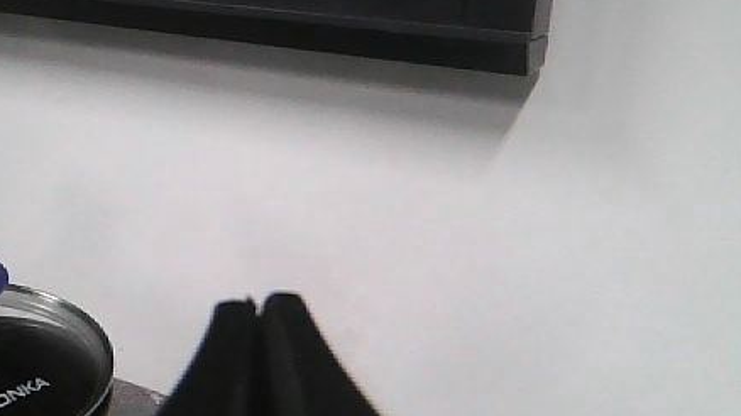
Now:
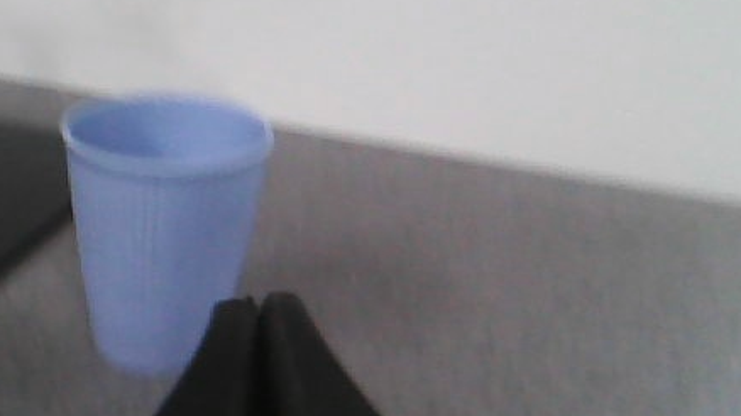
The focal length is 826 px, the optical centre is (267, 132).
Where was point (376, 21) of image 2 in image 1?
[594, 413]
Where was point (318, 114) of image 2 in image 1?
out of view
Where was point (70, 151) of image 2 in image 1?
out of view
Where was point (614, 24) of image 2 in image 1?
out of view
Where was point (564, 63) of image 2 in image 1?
out of view
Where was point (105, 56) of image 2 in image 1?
hidden
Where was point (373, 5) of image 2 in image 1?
[589, 396]
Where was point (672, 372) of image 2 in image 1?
out of view
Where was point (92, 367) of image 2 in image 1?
out of view
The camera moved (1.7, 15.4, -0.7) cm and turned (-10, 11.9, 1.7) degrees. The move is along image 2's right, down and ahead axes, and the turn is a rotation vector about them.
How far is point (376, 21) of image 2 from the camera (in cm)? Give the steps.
In image 1: (594, 413)
Lens distortion: small
Corrected for the turn = (594, 413) rotated by (10, -11.9, -1.7) degrees = (404, 242)
Disparity in y = 242 − 21 = 221 px
Pixels from centre = 242 − 132 = 110 px
Depth = (focal length × move down − pixels from centre × move ahead) / disparity = (826 × 15.4 − 110 × (-0.7)) / 221 = (12720.4 − (-77)) / 221 = 12797.4 / 221 = 57.9 cm
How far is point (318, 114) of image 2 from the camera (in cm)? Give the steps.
In image 1: out of view, so can't triangulate
Estimated depth ≈ 62.2 cm
